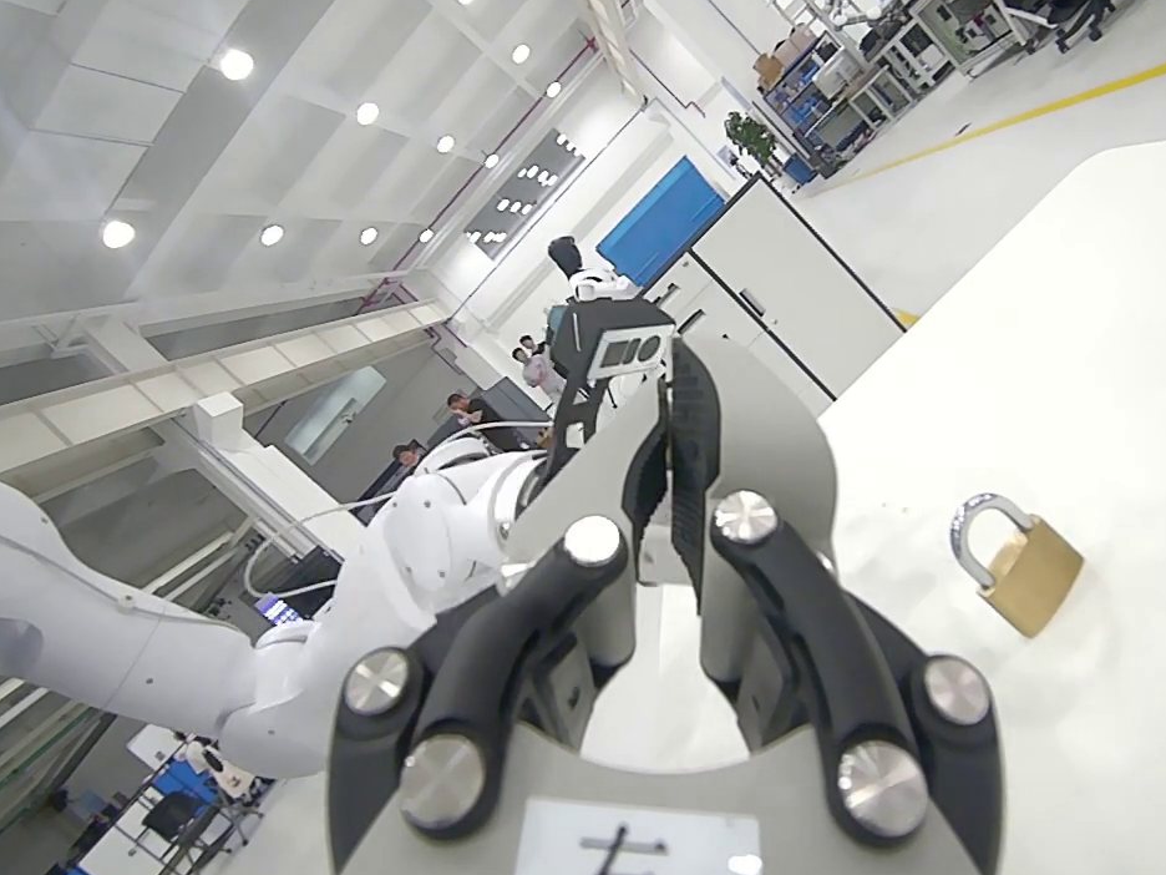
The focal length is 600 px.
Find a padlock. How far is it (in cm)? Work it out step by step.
Pixel: (1030, 575)
Edges: (979, 591), (1045, 521)
Size in pixels = √((1045 - 979)² + (591 - 521)²) = 96 px
Physical size ≈ 4.3 cm
Distance from the camera = focal length · physical size / size in pixels = 600 · 4.3 / 96 = 26.9 cm
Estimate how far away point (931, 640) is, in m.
0.304
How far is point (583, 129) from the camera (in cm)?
604.0
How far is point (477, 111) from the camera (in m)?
5.722
